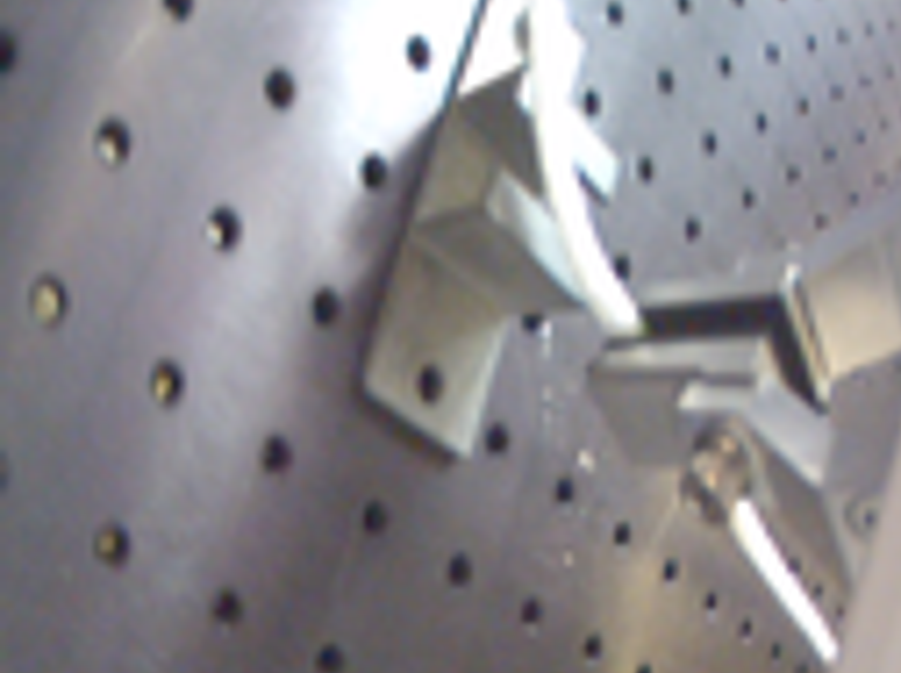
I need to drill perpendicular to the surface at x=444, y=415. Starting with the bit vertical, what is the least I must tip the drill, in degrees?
About 3 deg

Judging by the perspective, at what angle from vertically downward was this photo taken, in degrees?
About 35 deg

